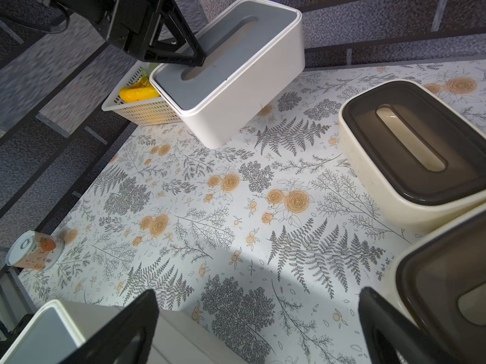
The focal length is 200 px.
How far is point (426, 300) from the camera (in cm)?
17.7
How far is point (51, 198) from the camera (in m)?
0.592
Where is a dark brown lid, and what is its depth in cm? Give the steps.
Position in the image: (448, 164)
Edge pixels: (360, 95), (473, 193)
Size in the image = sqrt((473 - 360)^2 + (193 - 95)^2) = 150 px
Real size: about 18.4 cm
Distance from the camera = focal length * real size / size in the image = 200 * 18.4 / 150 = 24.5 cm
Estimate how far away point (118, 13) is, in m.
0.179
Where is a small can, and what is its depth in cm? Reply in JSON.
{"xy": [35, 252], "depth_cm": 45.1}
